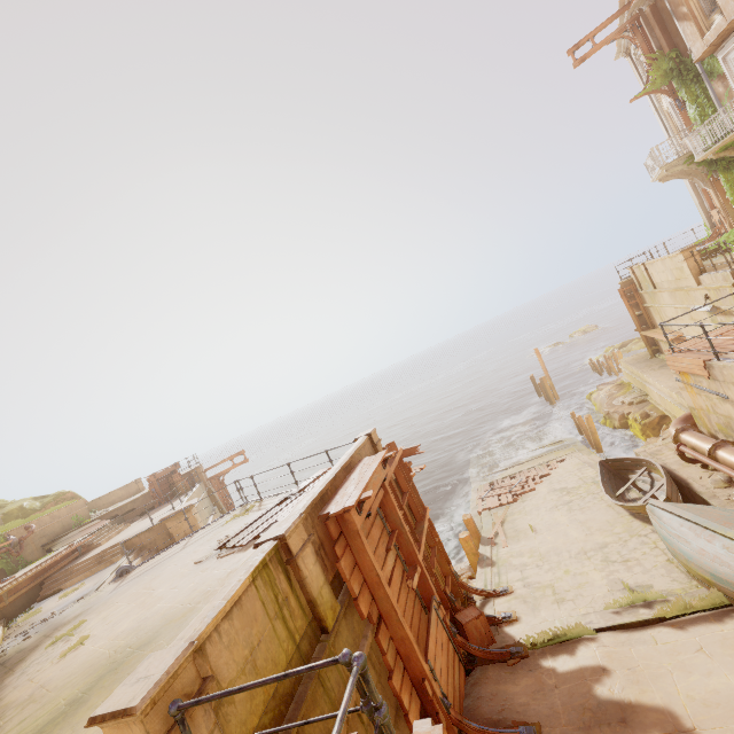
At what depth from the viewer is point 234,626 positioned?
152 inches

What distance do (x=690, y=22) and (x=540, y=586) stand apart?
23408mm

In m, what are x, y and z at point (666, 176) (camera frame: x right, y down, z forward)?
(17.11, -10.89, 20.94)

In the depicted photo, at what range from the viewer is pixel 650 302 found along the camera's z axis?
20703 mm

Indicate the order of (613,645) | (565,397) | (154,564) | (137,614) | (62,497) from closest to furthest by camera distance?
(613,645), (137,614), (154,564), (62,497), (565,397)

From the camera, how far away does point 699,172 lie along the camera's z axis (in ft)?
66.4

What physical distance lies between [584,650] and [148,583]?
10.7m

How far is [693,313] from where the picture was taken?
16078mm

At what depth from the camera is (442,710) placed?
237 inches

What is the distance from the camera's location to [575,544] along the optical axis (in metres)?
11.2

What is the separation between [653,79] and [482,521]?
23.4 m

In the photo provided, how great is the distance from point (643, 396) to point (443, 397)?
50.3m

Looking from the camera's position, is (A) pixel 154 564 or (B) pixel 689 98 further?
(B) pixel 689 98

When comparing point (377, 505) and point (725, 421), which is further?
point (725, 421)

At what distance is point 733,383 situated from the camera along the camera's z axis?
330 inches

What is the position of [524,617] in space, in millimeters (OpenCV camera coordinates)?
(3746, 5953, 8719)

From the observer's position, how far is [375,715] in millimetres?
2371

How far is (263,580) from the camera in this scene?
4.49 m

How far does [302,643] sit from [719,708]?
6019 mm

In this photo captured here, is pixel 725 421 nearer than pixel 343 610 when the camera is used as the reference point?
No

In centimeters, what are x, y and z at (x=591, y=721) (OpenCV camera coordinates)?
(348, 551, 570)

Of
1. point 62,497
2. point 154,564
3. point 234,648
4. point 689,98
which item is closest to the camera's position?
point 234,648

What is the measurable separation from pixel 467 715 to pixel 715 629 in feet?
15.2
